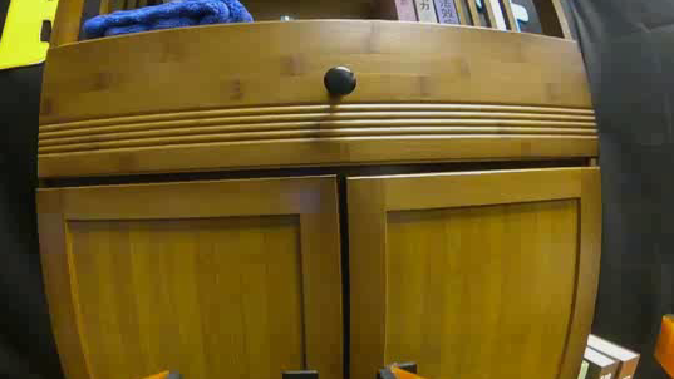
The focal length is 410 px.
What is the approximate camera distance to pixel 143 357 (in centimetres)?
30.7

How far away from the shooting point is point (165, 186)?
30.9cm

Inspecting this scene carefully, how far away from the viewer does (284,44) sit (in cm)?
32.7

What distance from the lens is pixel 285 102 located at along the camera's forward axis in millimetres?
324

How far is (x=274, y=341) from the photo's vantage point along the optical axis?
323 mm

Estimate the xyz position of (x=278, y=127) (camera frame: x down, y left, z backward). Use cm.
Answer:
(-5.8, 4.7, -32.2)

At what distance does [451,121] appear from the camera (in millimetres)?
341

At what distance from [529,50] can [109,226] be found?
44.3 cm

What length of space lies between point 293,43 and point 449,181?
19.3 cm

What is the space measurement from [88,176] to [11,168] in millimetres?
560

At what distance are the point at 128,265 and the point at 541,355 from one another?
0.42m

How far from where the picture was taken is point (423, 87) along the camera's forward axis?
339 millimetres

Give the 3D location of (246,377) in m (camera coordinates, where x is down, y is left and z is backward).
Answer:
(0.193, 0.076, -0.320)

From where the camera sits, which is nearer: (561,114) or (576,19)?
(561,114)

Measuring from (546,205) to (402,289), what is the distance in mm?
171

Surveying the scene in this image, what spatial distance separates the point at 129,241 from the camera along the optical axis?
307mm

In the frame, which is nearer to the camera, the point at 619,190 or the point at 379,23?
the point at 379,23

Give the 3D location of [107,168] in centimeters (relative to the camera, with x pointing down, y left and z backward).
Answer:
(-2.0, 19.4, -30.0)

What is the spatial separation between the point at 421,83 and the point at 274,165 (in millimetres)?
153

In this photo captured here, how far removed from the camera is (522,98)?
1.150ft
